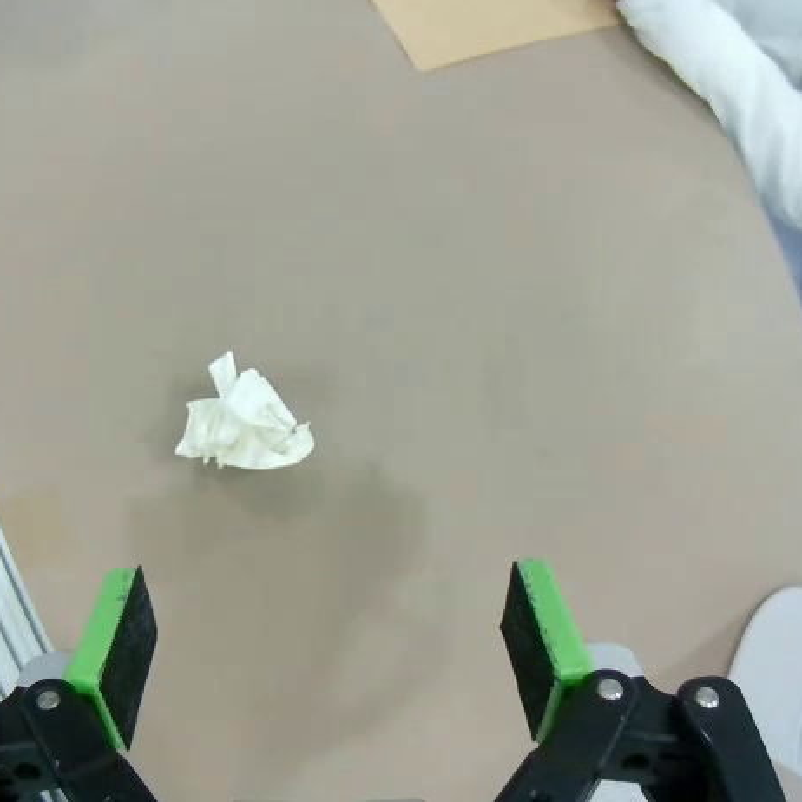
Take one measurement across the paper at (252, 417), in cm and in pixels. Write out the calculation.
Actual size ≈ 6.8 cm
Endpoints: (191, 401), (312, 433)
Size in the image = sqrt((312 - 191)^2 + (433 - 401)^2) = 125 px
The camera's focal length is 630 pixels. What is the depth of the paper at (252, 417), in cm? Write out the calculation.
Distance = focal length * actual size / size in the image = 630 * 6.8 / 125 = 34.3 cm
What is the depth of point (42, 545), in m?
0.332
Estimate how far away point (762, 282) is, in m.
0.406
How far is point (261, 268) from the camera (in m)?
0.360
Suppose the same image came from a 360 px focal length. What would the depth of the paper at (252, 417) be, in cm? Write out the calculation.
Distance = focal length * actual size / size in the image = 360 * 6.8 / 125 = 19.6 cm
